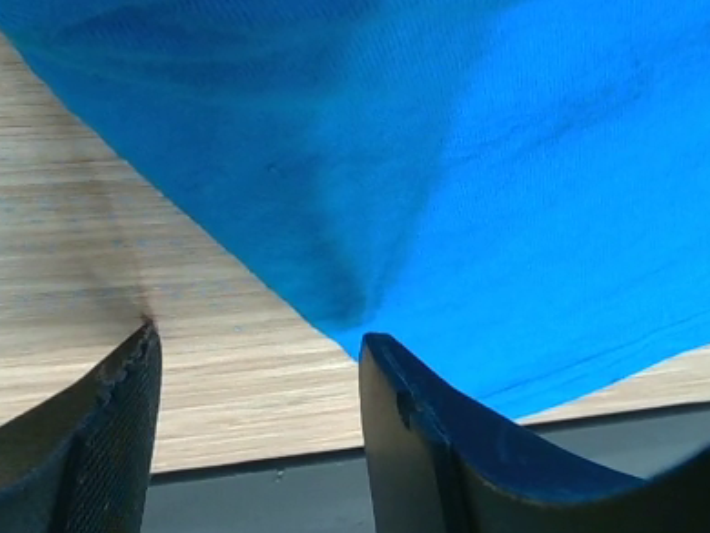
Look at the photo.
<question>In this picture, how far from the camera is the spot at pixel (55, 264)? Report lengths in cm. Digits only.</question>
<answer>12.1</answer>
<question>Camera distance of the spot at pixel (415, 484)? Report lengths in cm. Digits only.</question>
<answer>9.7</answer>
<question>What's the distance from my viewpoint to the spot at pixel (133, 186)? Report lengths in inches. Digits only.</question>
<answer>4.3</answer>
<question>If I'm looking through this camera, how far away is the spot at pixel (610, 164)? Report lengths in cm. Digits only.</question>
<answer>13.3</answer>
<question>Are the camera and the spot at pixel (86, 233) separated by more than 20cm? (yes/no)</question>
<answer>no</answer>
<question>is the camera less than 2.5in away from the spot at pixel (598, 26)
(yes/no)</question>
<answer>no</answer>
